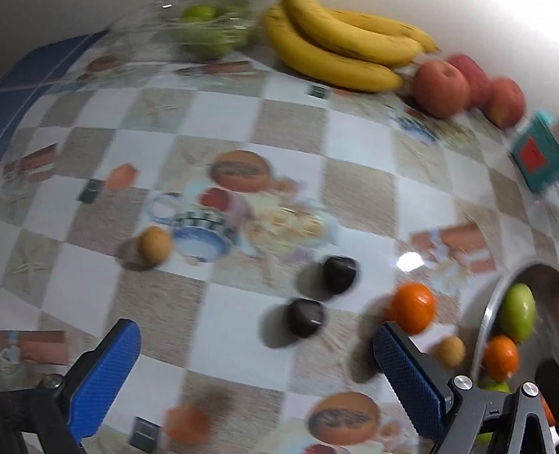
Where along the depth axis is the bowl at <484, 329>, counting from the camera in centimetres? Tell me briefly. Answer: About 15.5 centimeters from the camera.
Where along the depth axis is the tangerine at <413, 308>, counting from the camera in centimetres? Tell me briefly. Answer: About 16.0 centimeters from the camera.
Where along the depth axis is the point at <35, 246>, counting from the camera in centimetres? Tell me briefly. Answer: About 18.0 centimeters from the camera.
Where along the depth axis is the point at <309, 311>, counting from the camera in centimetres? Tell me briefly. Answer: About 16.5 centimeters from the camera.
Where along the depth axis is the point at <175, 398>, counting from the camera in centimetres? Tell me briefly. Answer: About 14.9 centimeters from the camera.
